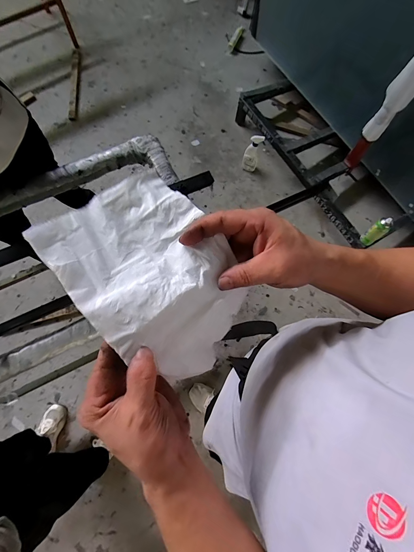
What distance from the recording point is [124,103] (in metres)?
1.889

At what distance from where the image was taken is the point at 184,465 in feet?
0.827

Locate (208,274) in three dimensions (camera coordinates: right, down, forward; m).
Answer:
(0.002, -0.002, 0.282)

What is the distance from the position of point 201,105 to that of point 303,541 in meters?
2.205

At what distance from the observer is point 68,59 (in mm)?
2122

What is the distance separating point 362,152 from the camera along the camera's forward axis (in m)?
1.491

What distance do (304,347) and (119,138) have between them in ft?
6.329

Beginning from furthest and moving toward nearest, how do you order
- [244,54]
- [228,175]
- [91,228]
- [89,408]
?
[244,54], [228,175], [91,228], [89,408]

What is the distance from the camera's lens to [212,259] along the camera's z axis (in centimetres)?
28.4

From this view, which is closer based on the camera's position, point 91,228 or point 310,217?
point 91,228

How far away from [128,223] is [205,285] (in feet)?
0.338

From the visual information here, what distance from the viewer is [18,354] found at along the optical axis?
2.191 feet

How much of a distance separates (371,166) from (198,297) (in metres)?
1.701

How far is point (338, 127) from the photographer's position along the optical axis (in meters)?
1.571

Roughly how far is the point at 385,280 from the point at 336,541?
0.868ft

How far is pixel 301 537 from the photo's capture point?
0.715ft

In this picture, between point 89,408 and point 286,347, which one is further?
point 286,347

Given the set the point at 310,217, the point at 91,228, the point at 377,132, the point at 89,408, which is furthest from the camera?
the point at 310,217

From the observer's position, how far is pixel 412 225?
1.482 m

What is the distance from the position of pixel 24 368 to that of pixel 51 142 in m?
1.700

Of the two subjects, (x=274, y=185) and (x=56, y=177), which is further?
(x=274, y=185)

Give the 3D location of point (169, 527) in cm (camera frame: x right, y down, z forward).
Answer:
(-3.3, 22.3, 24.0)

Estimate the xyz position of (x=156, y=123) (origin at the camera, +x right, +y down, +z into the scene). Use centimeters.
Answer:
(-34.9, -105.4, 187.4)
